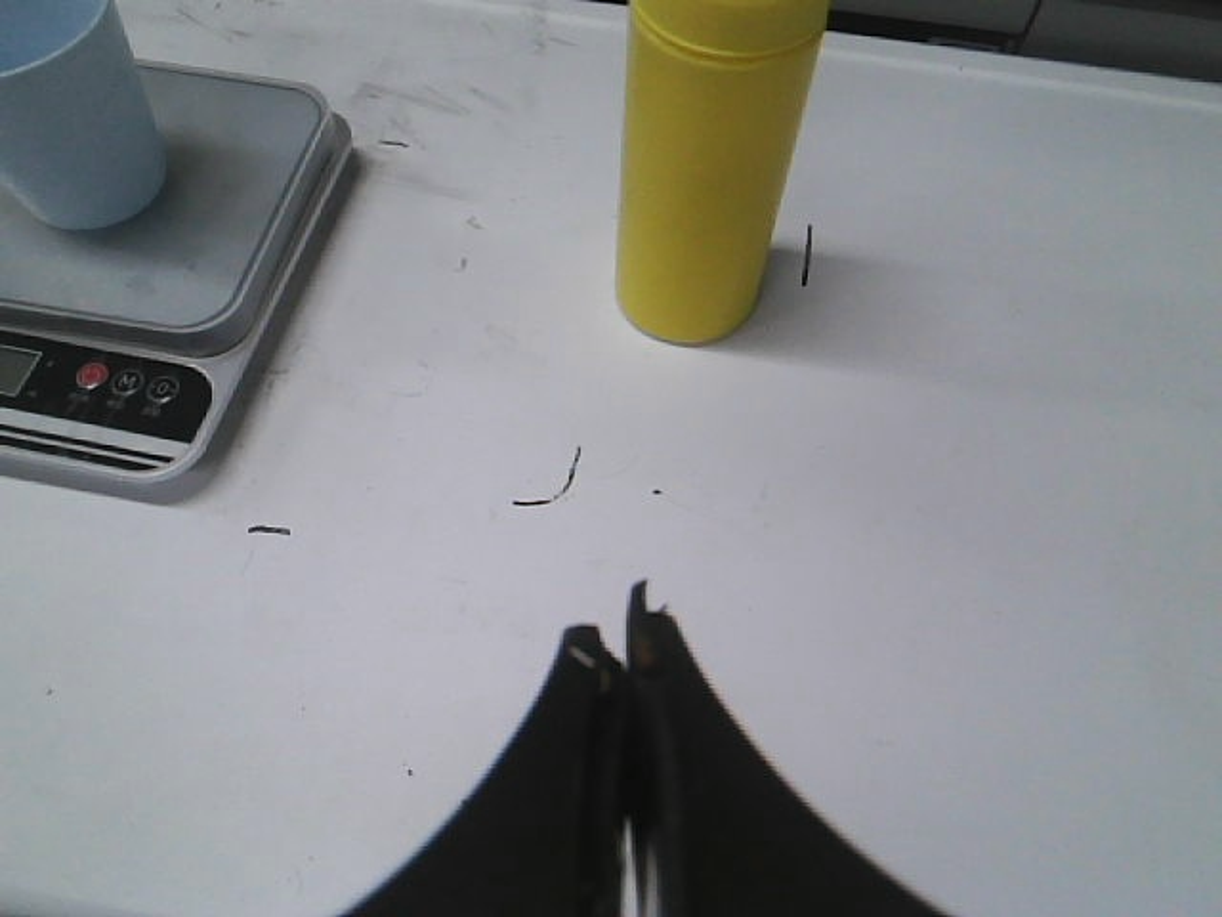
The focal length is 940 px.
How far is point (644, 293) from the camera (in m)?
0.391
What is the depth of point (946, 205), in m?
0.464
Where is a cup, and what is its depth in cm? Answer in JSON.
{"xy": [83, 151], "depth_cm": 34.4}
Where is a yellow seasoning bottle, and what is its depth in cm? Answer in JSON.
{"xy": [718, 67], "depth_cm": 28.9}
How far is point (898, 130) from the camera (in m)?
0.491
